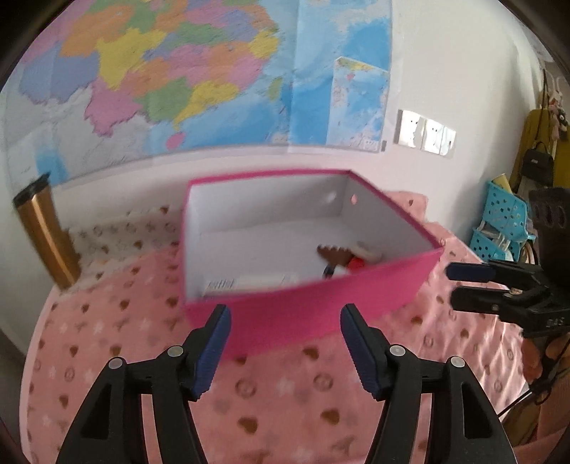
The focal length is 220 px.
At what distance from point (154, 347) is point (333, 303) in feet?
0.687

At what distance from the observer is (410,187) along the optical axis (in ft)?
1.627

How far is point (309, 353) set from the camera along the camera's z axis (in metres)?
0.226

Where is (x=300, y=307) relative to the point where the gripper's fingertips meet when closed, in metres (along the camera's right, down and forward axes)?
(0.012, 0.013, 0.052)

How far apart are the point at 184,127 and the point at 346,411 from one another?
0.448 m

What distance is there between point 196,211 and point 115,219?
0.172 metres

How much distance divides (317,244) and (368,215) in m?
0.107

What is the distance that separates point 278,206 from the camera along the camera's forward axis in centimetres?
39.2

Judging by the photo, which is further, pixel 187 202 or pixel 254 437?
pixel 187 202

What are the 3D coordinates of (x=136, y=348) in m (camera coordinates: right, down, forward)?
(-0.179, 0.117, 0.199)

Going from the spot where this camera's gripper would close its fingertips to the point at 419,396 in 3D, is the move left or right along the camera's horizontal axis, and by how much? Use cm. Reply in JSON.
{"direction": "right", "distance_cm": 4.3}

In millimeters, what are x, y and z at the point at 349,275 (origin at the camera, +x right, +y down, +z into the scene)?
(53, 20, 177)

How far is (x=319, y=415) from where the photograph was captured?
0.168 metres

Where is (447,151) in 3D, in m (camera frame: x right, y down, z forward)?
(0.458, -0.283, 0.447)

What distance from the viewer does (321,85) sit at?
30.6cm

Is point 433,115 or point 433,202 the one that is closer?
point 433,115

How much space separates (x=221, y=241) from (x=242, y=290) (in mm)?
158

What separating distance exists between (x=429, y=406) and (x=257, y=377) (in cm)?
19.9

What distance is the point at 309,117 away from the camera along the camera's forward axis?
0.340 metres

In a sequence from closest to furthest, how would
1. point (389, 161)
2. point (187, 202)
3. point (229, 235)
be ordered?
1. point (187, 202)
2. point (229, 235)
3. point (389, 161)

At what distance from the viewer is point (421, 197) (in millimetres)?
495

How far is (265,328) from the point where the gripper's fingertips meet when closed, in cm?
7.0

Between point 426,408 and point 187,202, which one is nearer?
point 426,408

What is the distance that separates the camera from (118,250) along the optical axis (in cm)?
33.4

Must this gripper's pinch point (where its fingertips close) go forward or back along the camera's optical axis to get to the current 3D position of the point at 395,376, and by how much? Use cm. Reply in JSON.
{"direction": "back", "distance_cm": 6.9}

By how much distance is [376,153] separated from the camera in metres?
0.417

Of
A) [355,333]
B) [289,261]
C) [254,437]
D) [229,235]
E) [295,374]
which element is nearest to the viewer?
[355,333]
